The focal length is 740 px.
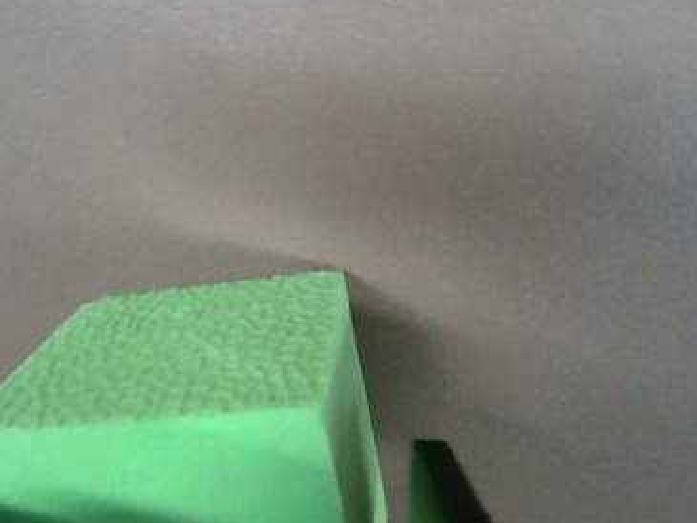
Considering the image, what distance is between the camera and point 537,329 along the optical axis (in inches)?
6.53

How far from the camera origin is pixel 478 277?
16.3 cm

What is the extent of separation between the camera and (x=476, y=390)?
0.560ft

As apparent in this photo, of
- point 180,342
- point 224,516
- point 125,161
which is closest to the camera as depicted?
point 224,516

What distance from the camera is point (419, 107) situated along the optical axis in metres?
0.152

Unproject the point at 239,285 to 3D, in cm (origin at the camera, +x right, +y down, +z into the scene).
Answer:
(-2.4, 0.5, 16.3)

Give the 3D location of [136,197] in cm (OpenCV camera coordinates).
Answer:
(-4.7, -1.4, 16.0)

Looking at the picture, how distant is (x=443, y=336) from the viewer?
6.58 inches

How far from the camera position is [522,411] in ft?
0.564

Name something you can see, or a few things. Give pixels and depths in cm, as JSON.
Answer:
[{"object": "green block", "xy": [178, 459], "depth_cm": 11.0}]

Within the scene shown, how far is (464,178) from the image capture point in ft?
0.513

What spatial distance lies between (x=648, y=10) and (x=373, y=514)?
0.359ft

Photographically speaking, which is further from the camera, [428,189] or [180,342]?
[428,189]

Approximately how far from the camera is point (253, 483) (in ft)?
0.363

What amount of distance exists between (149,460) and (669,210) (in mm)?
112

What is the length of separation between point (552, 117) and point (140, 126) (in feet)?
0.280

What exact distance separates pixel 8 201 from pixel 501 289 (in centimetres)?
11.1

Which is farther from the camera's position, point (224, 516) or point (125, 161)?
point (125, 161)
